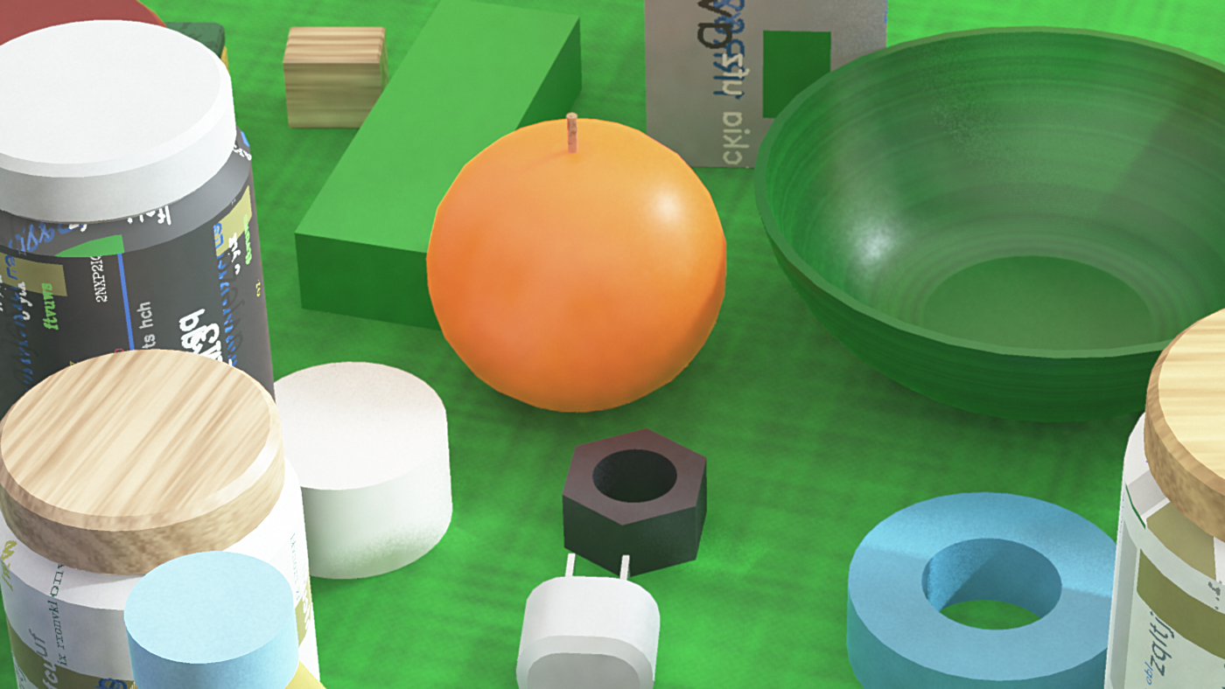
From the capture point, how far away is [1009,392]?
31.98 inches

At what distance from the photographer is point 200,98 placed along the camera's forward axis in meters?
0.709

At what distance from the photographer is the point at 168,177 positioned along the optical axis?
27.49 inches

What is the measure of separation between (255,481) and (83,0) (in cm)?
20.0

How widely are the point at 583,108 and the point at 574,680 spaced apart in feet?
0.840

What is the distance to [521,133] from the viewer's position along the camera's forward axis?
84.9 centimetres

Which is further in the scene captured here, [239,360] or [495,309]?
[495,309]

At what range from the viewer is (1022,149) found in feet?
3.014

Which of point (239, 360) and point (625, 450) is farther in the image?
point (625, 450)

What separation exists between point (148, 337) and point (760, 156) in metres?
0.209

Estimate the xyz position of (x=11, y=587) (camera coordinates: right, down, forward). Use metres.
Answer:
(-0.120, 0.048, 0.680)

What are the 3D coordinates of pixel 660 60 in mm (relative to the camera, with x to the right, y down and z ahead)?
(13, -77, 929)

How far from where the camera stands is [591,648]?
0.758 meters

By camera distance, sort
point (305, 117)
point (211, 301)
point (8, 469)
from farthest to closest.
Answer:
1. point (305, 117)
2. point (211, 301)
3. point (8, 469)

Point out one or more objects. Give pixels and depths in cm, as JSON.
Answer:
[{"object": "cap", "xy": [366, 466], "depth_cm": 80.3}]

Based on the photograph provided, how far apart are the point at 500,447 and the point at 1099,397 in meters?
0.150

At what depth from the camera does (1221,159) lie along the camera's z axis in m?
0.897

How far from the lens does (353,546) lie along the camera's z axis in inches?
31.79
